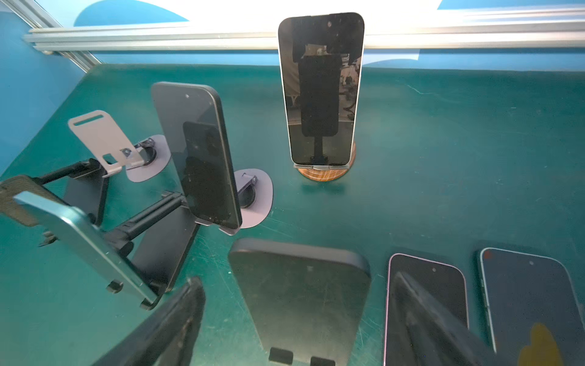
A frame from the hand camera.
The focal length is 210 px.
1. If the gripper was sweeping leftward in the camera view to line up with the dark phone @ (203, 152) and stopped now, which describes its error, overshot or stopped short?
stopped short
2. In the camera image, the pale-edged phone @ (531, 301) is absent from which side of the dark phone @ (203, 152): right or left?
left
